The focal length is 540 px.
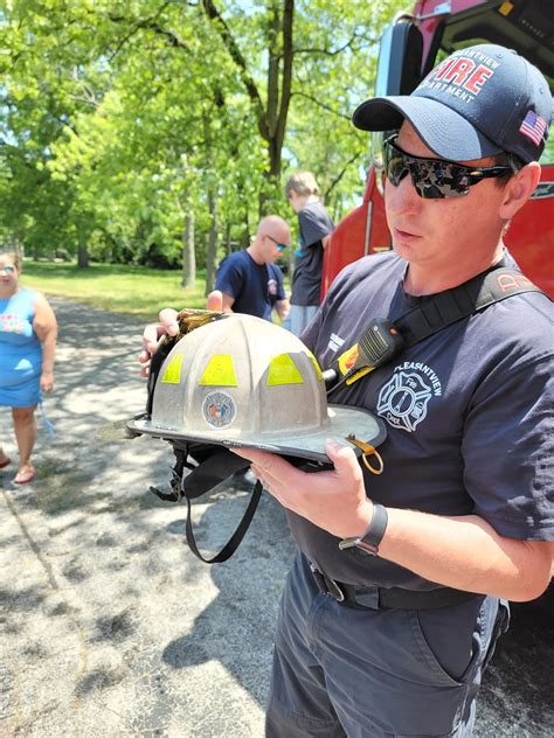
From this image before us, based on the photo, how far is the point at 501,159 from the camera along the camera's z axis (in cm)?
114

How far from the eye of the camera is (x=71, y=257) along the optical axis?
55.5m

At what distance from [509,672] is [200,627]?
5.14ft

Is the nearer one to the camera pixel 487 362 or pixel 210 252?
pixel 487 362

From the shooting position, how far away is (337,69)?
12734mm

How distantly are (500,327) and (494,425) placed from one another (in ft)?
0.69

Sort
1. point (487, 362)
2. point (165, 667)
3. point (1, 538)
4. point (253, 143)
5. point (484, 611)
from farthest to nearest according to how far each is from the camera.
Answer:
1. point (253, 143)
2. point (1, 538)
3. point (165, 667)
4. point (484, 611)
5. point (487, 362)

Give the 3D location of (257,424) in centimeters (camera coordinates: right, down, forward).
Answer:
(-4, 12, 121)

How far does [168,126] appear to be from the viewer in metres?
11.2

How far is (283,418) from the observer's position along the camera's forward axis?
1.23 meters

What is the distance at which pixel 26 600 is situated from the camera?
308 centimetres

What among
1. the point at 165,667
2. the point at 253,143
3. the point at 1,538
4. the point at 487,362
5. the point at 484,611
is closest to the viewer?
the point at 487,362

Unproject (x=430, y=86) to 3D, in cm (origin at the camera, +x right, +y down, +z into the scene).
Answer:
(35, -64, 122)

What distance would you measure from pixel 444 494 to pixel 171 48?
11.7m

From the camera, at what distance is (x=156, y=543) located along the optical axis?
3.69 m

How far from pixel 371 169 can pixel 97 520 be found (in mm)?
3137

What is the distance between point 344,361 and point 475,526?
1.74 feet

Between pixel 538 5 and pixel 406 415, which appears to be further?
pixel 538 5

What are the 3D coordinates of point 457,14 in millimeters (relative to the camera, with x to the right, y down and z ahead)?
(1112, -2184, 3324)

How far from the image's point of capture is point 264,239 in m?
4.29

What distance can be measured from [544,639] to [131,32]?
11.1m

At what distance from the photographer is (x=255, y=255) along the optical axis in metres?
4.41

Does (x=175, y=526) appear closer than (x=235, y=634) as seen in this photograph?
No
